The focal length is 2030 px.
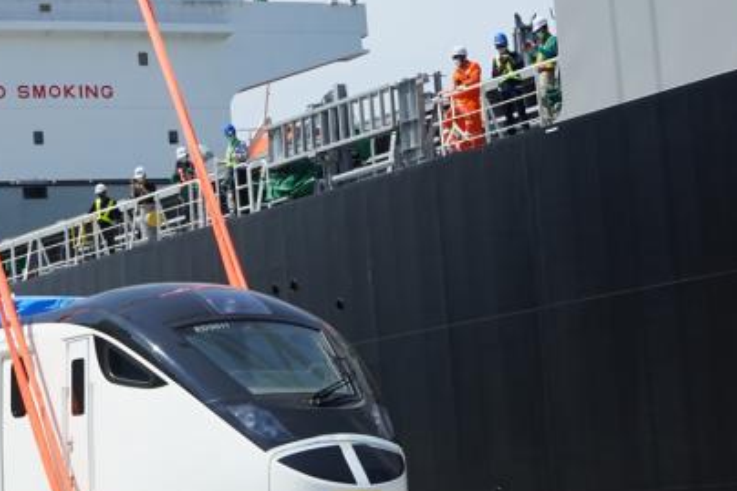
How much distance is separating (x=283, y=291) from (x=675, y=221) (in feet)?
24.4

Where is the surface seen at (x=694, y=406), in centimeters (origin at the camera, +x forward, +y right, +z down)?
(1974, 312, 154)

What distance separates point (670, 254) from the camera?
2020 cm

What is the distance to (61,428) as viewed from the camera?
61.7 ft

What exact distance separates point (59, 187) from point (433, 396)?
1840 centimetres

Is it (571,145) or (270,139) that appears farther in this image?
(270,139)

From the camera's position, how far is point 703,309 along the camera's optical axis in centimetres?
1979

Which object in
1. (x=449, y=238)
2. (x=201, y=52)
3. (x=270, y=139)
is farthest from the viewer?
(x=201, y=52)

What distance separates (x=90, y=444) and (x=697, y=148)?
654 cm

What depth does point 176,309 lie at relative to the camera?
1828 centimetres

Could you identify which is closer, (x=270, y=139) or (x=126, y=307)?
(x=126, y=307)

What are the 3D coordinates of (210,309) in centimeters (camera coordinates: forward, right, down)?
(1830, -142, 58)

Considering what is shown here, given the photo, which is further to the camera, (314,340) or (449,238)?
(449,238)

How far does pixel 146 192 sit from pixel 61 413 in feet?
41.9

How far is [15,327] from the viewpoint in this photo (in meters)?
19.2

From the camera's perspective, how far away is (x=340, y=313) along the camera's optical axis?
984 inches

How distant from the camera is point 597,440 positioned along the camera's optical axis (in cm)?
2081

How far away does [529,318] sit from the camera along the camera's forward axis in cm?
2185

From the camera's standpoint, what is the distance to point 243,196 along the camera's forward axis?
29798 millimetres

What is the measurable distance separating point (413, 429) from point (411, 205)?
103 inches

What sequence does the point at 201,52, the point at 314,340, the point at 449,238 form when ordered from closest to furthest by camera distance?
the point at 314,340, the point at 449,238, the point at 201,52

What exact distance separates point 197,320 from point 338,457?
204cm

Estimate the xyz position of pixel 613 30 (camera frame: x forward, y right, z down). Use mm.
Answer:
(21915, 2595, -2281)
